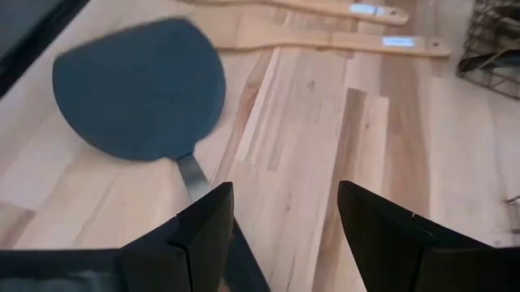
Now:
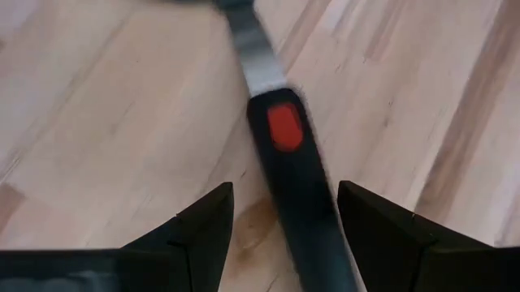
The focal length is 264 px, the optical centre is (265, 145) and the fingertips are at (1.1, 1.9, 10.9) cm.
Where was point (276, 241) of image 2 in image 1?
out of view
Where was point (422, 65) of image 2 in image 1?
[304, 167]
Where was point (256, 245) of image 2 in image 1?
out of view
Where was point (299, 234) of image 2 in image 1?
out of view
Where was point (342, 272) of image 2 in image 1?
out of view
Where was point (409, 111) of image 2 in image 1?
[301, 198]
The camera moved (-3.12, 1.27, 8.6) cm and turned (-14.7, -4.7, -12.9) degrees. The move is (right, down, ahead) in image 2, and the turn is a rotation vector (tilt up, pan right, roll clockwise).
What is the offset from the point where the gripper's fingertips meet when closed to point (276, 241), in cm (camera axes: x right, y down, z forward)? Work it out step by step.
In image 1: out of view, so can't triangulate
Estimated depth ≈ 12.1 cm
Right of the camera = (x - centre x) · depth / focal length = (276 - 265) · 12.1 / 264 = 0.5 cm
Down from the camera = (y - centre y) · depth / focal length = (241 - 145) · 12.1 / 264 = 4.4 cm
From the fingertips = (right, down, depth) - fingertips = (0.5, 4.4, 12.1) - (1.1, 1.9, 10.9) = (-0.6, 2.5, 1.2) cm
Between the fingers? no
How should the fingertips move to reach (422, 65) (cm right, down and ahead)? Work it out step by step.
In image 1: (304, 167)
Lens distortion: small
Corrected for the turn = (304, 167) rotated by (14.7, 4.7, 12.9) degrees = (328, 110)
Parallax in x = 328 - 422 = -94 px
Pixels from centre = 328 - 265 = 63 px
Depth = (focal length · move right - pixels from centre · move ahead) / parallax = (264 · (-3.12) - 63 · 8.6) / (-94) = (-823.68 - 541.8) / (-94) = -1365.48 / (-94) = 14.5 cm
Right of the camera = (x - centre x) · depth / focal length = (422 - 265) · 14.5 / 264 = 8.6 cm
Down from the camera = (y - centre y) · depth / focal length = (65 - 145) · 14.5 / 264 = -4.4 cm
From the fingertips = (right, down, depth) - fingertips = (8.6, -4.4, 14.5) - (1.1, 1.9, 10.9) = (7.5, -6.3, 3.6) cm
Between the fingers? no
